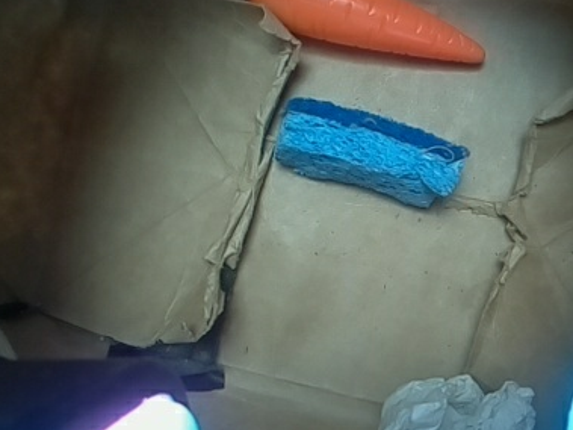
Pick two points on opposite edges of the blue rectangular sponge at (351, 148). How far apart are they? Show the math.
True span ≈ 6.6 cm
Opposite edges: (280, 129), (458, 178)
Apparent span = √((458 - 280)² + (178 - 129)²) = 185 px
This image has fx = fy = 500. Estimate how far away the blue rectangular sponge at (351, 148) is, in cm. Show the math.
Distance = focal length · true span / apparent span = 500 · 6.6 / 185 = 17.8 cm
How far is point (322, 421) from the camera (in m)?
0.198
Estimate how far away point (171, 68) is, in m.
0.206
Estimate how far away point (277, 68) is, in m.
0.197
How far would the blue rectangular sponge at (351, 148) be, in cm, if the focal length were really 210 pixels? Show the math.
Distance = focal length · true span / apparent span = 210 · 6.6 / 185 = 7.5 cm
